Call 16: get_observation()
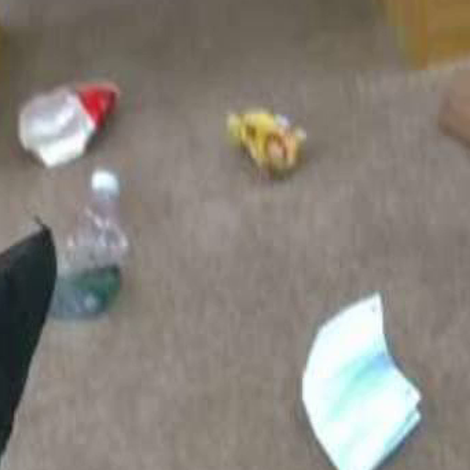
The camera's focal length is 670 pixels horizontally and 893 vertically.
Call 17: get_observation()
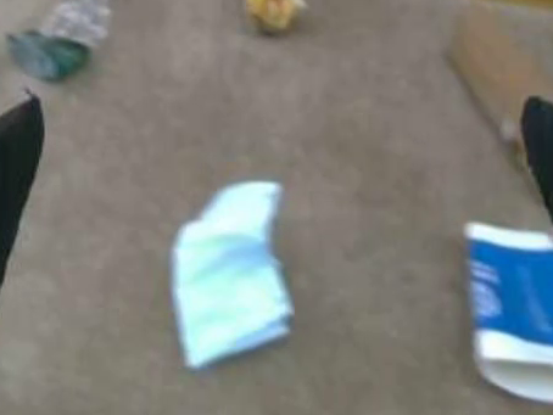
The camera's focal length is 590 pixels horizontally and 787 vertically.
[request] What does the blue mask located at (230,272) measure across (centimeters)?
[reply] Approximately 9.2 centimeters
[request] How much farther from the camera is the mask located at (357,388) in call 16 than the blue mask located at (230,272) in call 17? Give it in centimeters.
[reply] 11.4 centimeters
